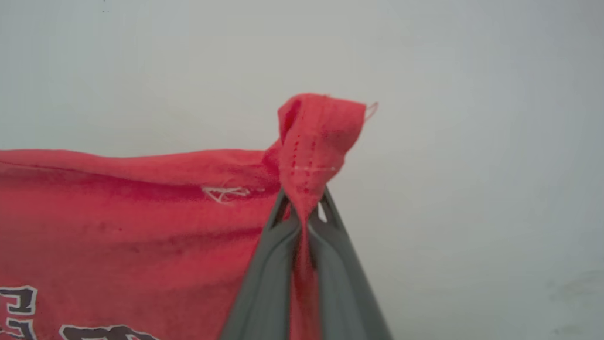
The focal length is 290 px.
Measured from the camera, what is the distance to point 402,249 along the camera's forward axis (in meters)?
0.433

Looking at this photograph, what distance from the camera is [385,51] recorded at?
0.351 m

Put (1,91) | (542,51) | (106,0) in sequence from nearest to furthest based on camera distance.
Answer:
(542,51), (106,0), (1,91)

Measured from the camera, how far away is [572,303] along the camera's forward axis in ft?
1.369

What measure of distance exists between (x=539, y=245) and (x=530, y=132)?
0.551ft

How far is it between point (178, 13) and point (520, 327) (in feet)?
2.310

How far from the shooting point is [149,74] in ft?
1.338

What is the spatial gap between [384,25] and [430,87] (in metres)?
0.094

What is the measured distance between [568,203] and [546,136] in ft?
0.329

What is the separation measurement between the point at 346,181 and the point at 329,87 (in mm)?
131

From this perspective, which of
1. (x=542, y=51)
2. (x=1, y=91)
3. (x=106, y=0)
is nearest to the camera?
(x=542, y=51)

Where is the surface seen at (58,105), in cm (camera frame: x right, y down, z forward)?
(-39.5, -10.4, 45.0)

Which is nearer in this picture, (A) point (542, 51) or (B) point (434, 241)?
(A) point (542, 51)

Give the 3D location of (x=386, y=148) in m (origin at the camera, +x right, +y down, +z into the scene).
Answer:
(0.111, -0.029, 0.379)

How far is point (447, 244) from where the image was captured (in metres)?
0.416

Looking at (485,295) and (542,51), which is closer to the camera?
(542,51)

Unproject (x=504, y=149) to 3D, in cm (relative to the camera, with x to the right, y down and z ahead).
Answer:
(25.1, -2.6, 35.1)

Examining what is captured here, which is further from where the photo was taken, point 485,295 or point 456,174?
point 485,295

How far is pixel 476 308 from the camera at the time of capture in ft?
1.481

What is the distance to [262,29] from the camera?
37.1 cm

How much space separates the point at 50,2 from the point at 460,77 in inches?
22.86

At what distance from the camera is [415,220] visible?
1.344ft

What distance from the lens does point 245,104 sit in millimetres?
397
